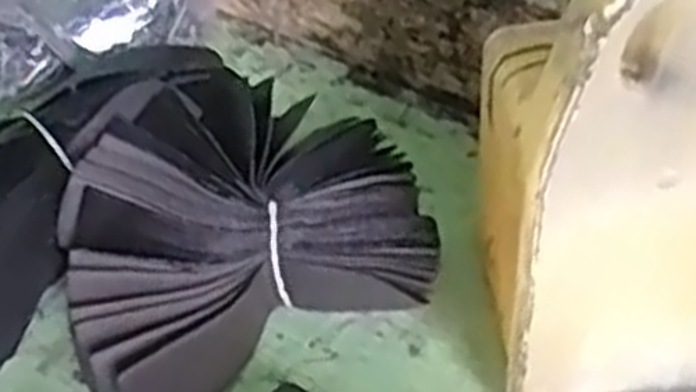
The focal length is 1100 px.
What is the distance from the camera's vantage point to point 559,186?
400 mm

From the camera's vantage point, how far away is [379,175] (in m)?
0.51

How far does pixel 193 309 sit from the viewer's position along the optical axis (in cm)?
45.8

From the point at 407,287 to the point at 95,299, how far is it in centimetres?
13.5

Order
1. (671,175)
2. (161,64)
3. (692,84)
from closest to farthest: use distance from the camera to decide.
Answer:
(692,84) < (671,175) < (161,64)

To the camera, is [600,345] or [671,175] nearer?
[671,175]

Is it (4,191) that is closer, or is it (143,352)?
(143,352)

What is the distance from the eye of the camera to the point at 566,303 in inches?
17.02

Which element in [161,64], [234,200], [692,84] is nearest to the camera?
[692,84]

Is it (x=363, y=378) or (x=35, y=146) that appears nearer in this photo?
(x=363, y=378)

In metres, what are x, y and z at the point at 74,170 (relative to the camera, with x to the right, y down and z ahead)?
(-0.128, -0.012, 0.511)

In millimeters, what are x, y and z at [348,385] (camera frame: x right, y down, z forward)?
(0, 82, 473)

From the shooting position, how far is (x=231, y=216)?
0.50 meters

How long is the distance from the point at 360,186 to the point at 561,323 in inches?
4.70

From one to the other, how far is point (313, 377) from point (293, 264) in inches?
1.99

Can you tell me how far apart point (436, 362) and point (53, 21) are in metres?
0.30

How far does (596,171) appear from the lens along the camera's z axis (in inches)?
15.62

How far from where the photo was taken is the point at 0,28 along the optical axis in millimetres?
628

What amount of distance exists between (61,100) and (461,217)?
0.21 m

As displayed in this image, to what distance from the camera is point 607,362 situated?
444mm

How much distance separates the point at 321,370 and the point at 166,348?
2.97 inches

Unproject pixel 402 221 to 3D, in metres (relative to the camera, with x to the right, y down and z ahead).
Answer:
(0.024, 0.011, 0.492)

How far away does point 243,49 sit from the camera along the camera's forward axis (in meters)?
0.67
